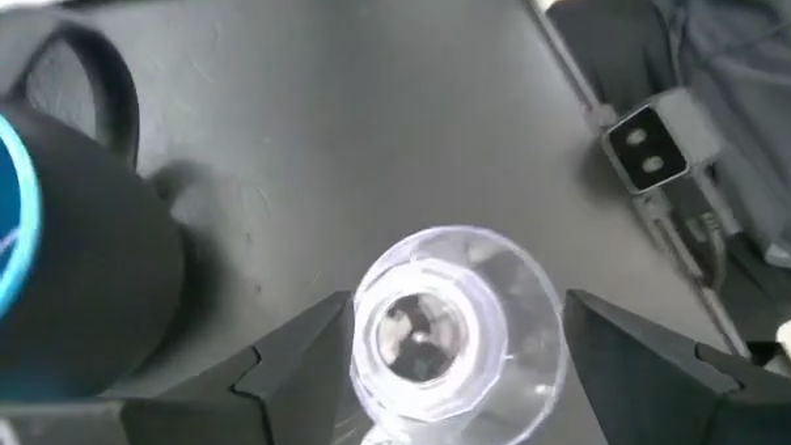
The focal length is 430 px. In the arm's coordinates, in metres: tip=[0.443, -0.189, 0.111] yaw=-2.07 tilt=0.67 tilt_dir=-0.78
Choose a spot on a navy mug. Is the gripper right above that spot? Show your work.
Navy mug: pixel (92, 249)
Where the gripper would land: (395, 338)
Error right in the picture ≈ -0.098 m
Error up in the picture ≈ 0.016 m
Picture right, in the arm's axes = (cos(yaw), sin(yaw)) = (cos(-2.07), sin(-2.07)) = (-0.479, -0.878)
Picture up, in the arm's axes = (-sin(yaw), cos(yaw)) = (0.878, -0.479)
Move = error right × picture right + error up × picture up = -0.098 × (-0.479, -0.878) + 0.016 × (0.878, -0.479) = (0.061, 0.078) m
New position = tip + move = (0.443, -0.189) + (0.061, 0.078) = (0.504, -0.111) m
Length of the move = √(0.061² + 0.078²) = 0.099 m
Lined up (within 0.02 m)? 0.099 ≥ 0.02, so no
